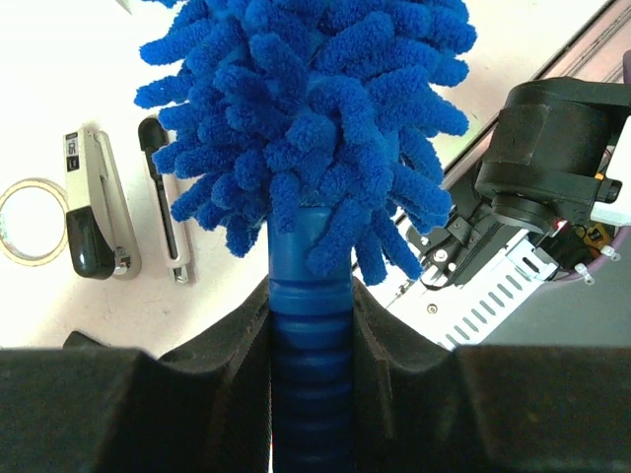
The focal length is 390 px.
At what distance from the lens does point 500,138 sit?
0.24 meters

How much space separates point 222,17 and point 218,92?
0.070 ft

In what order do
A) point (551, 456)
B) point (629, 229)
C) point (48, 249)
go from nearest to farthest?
point (551, 456) < point (629, 229) < point (48, 249)

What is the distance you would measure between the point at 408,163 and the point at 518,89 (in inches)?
6.64

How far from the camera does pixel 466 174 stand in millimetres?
348

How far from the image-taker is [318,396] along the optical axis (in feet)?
0.34

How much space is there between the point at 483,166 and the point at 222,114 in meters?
0.20

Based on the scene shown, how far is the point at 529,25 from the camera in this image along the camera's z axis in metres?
0.34

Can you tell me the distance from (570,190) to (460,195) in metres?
0.14

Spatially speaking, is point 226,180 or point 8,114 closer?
point 226,180

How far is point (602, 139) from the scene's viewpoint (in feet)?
0.68

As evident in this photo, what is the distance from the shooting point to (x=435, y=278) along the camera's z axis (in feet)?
1.17

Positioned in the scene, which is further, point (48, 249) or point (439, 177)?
point (48, 249)

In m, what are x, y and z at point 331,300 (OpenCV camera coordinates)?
(0.004, 0.018, 0.108)

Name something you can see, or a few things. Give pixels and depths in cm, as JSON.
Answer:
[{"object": "stapler", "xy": [89, 207], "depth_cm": 35.1}]

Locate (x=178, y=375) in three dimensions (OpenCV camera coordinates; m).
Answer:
(-0.015, 0.016, 0.043)

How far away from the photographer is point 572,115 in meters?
0.21

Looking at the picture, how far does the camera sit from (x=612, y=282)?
1.127 ft
